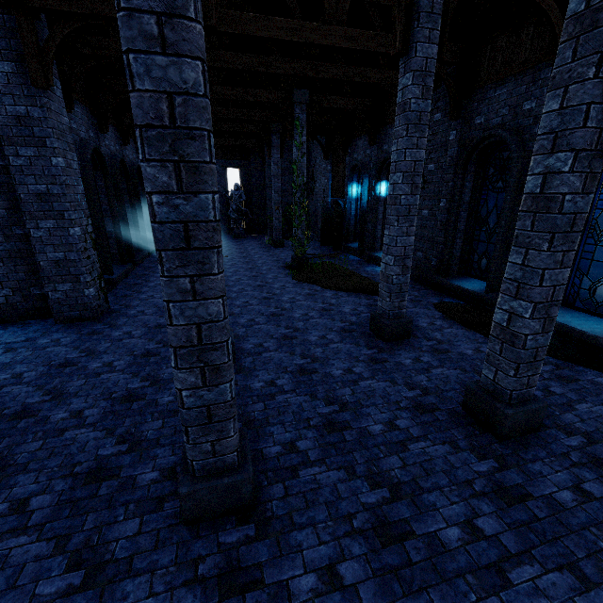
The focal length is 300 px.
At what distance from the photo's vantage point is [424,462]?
3.78 m

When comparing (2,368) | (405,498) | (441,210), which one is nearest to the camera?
(405,498)

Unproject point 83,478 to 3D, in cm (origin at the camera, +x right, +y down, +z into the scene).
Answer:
(-258, 209, 357)

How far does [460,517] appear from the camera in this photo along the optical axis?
312cm

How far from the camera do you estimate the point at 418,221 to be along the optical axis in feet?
36.7

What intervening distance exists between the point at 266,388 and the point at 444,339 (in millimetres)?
4349

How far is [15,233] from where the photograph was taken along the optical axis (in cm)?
742

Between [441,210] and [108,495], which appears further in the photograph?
[441,210]

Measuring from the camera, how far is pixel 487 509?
10.5ft

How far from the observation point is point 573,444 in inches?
159

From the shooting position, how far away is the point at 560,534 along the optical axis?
2.96m

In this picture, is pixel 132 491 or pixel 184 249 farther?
pixel 132 491

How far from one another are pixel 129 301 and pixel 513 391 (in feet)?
33.1

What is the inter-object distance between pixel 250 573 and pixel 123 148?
1619 cm

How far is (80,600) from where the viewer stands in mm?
2486

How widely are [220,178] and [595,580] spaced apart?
2669 centimetres

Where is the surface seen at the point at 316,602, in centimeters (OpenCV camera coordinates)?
(12, 247, 247)

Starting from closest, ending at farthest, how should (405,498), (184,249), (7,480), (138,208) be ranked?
(184,249)
(405,498)
(7,480)
(138,208)

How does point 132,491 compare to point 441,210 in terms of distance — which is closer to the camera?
point 132,491

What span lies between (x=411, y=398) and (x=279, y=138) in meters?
17.1

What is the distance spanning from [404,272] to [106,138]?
12382mm

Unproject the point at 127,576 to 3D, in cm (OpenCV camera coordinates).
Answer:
(-152, 241, 264)

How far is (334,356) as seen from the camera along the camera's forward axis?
626cm
